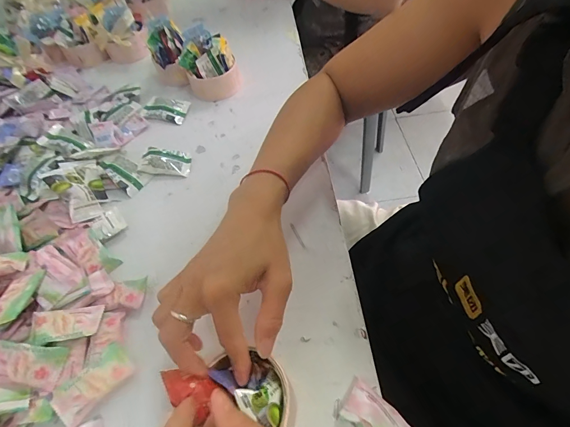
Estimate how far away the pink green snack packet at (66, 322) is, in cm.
32.1
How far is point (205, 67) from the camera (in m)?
0.480
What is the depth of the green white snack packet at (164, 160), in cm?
45.2
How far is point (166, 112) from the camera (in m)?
0.513
